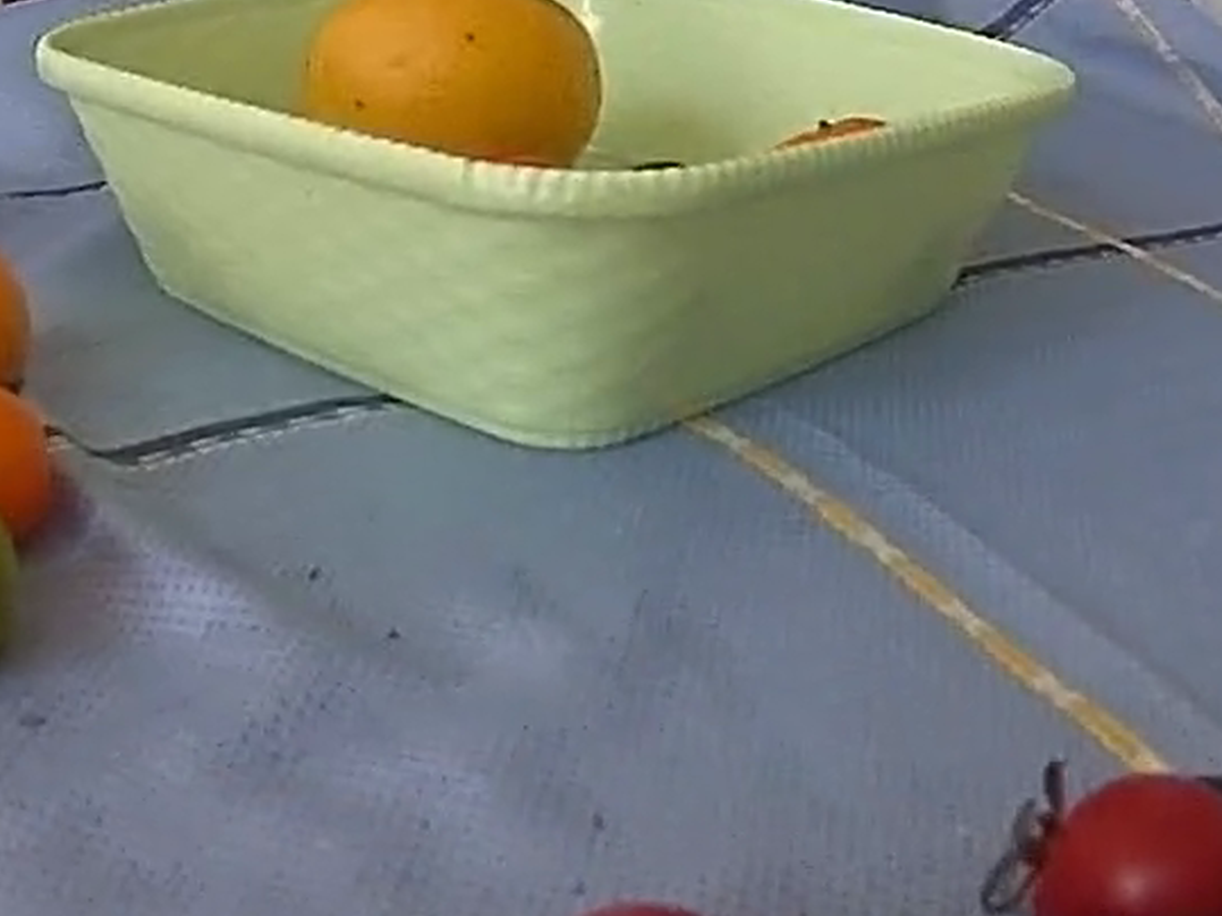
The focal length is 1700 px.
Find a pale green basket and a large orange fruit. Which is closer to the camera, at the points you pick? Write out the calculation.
Pale green basket: at (565, 257), depth ≈ 25.6 cm
Large orange fruit: at (452, 64), depth ≈ 32.9 cm
Compare the depths: 25.6 < 32.9
Answer: pale green basket
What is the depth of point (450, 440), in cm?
29.3
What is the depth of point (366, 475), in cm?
27.8
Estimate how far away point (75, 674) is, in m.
0.223
